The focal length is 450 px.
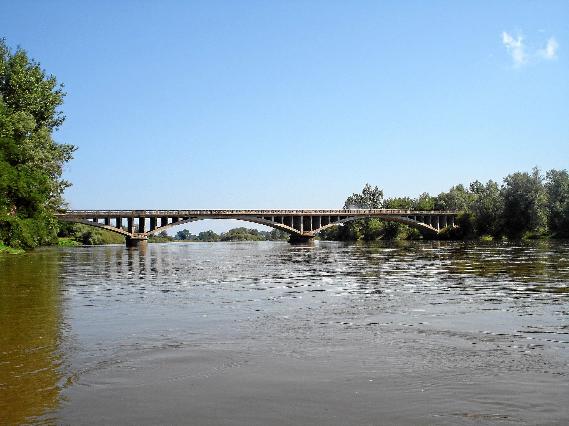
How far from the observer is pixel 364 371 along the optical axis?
223 inches

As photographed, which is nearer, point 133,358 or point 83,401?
point 83,401

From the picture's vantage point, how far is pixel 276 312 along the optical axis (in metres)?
10.4

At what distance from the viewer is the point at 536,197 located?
77.4 meters

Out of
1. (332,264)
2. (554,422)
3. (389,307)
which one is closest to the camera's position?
(554,422)

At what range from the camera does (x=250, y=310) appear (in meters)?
10.8

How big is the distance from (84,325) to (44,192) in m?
40.4

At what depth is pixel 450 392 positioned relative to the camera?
16.0 ft

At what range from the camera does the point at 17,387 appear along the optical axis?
518 cm

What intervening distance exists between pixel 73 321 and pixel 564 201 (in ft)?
290

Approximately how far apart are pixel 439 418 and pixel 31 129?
46.0 metres

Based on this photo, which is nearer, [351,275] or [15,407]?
[15,407]

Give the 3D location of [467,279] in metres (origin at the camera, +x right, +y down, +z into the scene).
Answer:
(7.31, 2.65, 17.94)

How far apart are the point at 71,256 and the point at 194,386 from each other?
150 feet

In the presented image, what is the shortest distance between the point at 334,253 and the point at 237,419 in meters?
41.9

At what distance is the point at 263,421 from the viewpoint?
13.7 feet

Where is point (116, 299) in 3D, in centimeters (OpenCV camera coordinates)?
(-489, 253, 1305)

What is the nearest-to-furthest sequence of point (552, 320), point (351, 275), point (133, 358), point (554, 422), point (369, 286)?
point (554, 422)
point (133, 358)
point (552, 320)
point (369, 286)
point (351, 275)

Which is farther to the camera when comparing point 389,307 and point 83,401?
point 389,307

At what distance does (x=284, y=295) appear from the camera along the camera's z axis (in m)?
13.6

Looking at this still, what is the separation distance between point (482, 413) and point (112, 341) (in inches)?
224

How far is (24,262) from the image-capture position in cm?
3094

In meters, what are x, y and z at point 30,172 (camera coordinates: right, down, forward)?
(-24.11, -3.88, 42.53)
